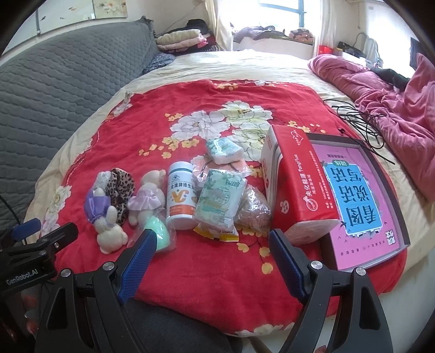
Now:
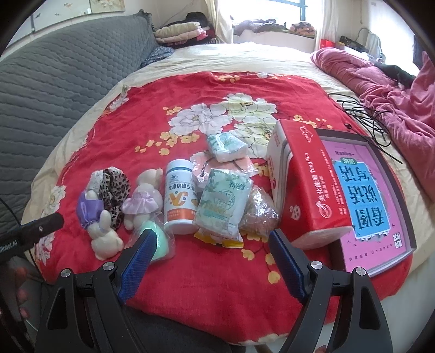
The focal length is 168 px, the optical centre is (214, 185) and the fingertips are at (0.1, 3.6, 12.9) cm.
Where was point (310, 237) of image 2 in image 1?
[298, 228]
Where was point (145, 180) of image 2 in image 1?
[149, 180]
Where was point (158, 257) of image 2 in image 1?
[160, 249]
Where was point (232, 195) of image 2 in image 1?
[227, 192]
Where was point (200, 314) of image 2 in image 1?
[198, 303]
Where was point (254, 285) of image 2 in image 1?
[249, 275]
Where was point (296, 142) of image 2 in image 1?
[286, 145]
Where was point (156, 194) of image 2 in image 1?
[159, 192]
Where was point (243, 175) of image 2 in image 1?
[238, 174]
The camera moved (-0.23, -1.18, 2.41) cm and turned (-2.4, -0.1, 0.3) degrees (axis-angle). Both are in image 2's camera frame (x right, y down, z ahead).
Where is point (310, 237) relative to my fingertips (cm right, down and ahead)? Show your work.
Match in image 1: (298, 228)
Lens distortion: too large to triangulate
Depth by eye ≈ 14.4 cm
Right of the camera ≈ 9.8 cm
Down from the camera ≈ 5.2 cm
From the fingertips = (right, down, depth) − fingertips = (9.8, 5.2, 14.4) − (0.1, 3.6, 12.9) = (9.7, 1.6, 1.5) cm
If I closed now, would that point be between the fingertips? no
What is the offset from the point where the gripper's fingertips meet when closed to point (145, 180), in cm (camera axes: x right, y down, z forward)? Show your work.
Match in image 1: (149, 180)
Lens distortion: small
With the camera's turn undone = (149, 180) rotated by (2.4, 0.1, -0.3) degrees = (149, 173)
Shift in y = 173 − 180 = -7 px, too small to triangulate
Depth by eye ≈ 24.5 cm
Right of the camera ≈ -10.7 cm
Down from the camera ≈ -0.8 cm
From the fingertips = (right, down, depth) − fingertips = (-10.7, -0.8, 24.5) − (0.1, 3.6, 12.9) = (-10.8, -4.4, 11.6) cm
If I closed now, would that point be between the fingertips? no
